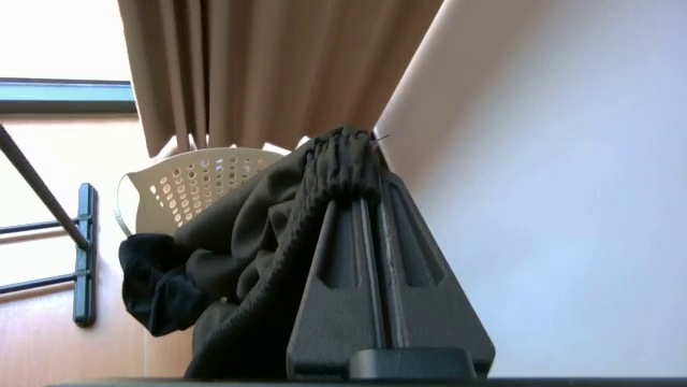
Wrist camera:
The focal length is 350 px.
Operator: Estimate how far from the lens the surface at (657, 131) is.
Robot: approx. 57.6 centimetres
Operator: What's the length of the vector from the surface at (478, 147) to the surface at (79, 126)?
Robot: approx. 124.8 centimetres
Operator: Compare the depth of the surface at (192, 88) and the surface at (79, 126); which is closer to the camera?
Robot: the surface at (192, 88)
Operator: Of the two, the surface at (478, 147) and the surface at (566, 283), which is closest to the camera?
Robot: the surface at (566, 283)
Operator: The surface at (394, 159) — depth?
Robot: approx. 132.5 centimetres
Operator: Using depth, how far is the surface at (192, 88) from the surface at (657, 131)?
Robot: approx. 105.0 centimetres
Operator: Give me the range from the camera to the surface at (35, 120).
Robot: approx. 109.0 centimetres
